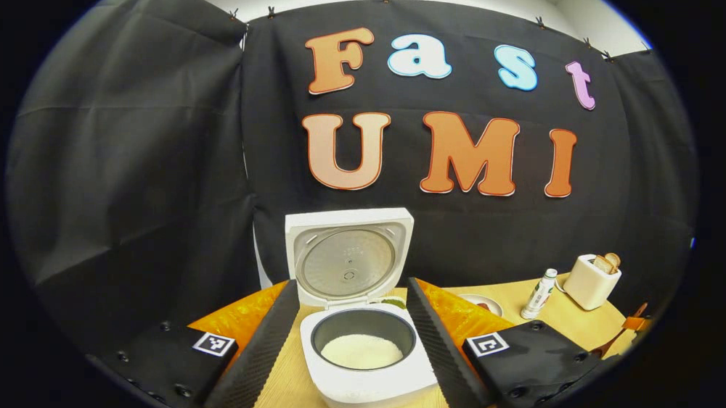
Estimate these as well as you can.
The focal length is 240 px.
What's the distance from my viewpoint to the surface at (x=161, y=221)? Answer in inches. Answer in a sentence.

The camera depth at the surface at (x=161, y=221) is 19.9 in.

Guess how far the surface at (x=181, y=148) is from the lens. Answer in inches. Answer in a sentence.

The camera's distance to the surface at (x=181, y=148) comes out to 22.2 in.

Find the real distance, not the image one, between the surface at (x=308, y=224) and the surface at (x=357, y=171). Answer in inches. Answer in a sentence.

The 3D distance between the surface at (x=308, y=224) and the surface at (x=357, y=171) comes to 19.3 in.

How far off is the surface at (x=457, y=97) from whoever took this picture? Answer in inches. Answer in a sentence.

By my estimate, the surface at (x=457, y=97) is 26.6 in from the camera.

